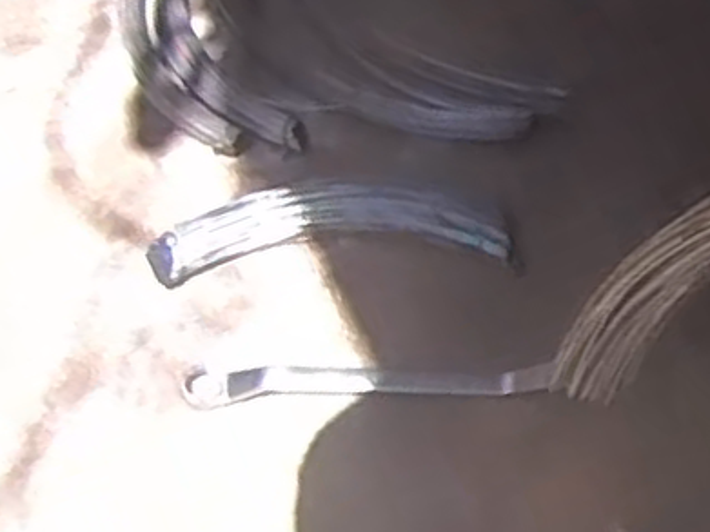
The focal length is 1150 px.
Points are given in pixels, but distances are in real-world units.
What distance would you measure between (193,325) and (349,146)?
17.1 cm

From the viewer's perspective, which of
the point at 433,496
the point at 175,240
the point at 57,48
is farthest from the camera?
the point at 57,48

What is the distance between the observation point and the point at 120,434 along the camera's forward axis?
0.715m

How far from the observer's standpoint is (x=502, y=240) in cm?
75.1

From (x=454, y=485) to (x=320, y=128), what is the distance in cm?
28.2

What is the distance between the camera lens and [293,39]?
0.859m

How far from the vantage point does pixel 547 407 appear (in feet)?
2.278

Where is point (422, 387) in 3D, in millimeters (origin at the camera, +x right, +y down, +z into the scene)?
(42, 75, 710)

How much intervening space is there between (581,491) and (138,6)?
1.701 ft

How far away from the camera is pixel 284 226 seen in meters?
0.773

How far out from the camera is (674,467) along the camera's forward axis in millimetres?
665

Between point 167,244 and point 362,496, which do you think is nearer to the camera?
point 362,496

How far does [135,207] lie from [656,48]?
1.292 ft

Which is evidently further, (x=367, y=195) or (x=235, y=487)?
(x=367, y=195)

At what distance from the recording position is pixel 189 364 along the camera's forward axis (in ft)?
2.425

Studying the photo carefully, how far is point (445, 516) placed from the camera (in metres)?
0.668

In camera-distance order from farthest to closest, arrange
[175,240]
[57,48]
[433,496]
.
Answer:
[57,48]
[175,240]
[433,496]

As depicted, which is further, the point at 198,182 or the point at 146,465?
the point at 198,182

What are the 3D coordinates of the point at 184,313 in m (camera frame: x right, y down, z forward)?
(-0.111, 0.031, 0.760)

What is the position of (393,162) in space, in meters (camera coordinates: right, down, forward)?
(0.027, -0.073, 0.810)

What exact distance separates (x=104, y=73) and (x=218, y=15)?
10.2cm

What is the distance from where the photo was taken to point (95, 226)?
0.814 m

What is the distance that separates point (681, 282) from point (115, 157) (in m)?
0.506
